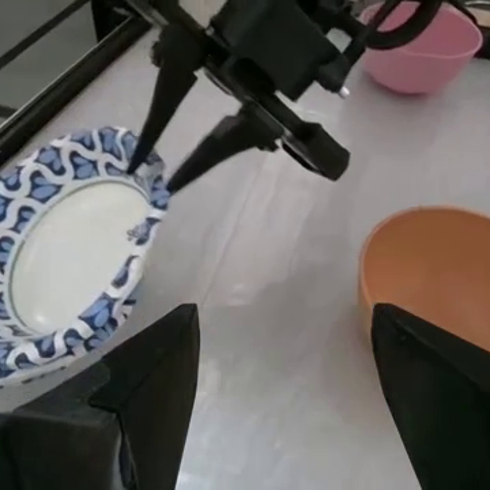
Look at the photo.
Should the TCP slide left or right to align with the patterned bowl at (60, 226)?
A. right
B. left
B
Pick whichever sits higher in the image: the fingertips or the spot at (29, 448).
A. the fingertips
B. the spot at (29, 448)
A
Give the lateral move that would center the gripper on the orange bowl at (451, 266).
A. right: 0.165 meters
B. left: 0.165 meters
A
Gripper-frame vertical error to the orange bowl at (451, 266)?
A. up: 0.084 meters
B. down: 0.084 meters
B
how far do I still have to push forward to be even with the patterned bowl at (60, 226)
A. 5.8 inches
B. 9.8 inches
B
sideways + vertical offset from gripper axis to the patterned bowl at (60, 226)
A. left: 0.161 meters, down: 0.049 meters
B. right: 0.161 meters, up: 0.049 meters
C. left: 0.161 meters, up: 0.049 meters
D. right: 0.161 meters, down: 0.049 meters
A
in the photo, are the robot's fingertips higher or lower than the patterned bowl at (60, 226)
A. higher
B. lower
B
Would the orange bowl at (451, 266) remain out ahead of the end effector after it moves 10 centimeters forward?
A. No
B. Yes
B
